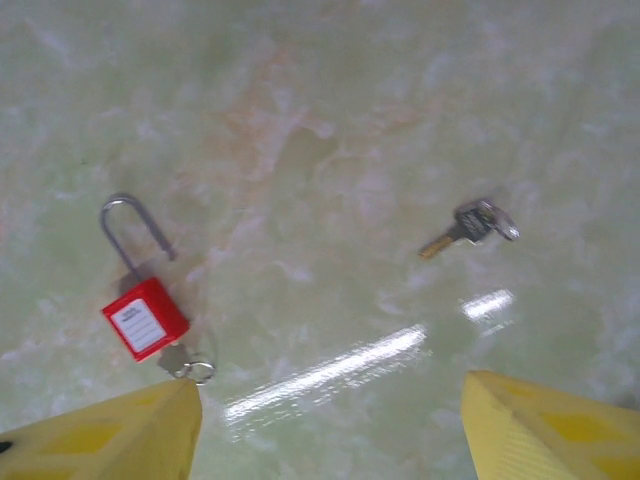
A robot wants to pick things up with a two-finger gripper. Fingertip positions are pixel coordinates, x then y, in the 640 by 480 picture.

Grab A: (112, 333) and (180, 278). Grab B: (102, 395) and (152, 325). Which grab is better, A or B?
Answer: A

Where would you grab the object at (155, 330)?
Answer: [[121, 348], [180, 274]]

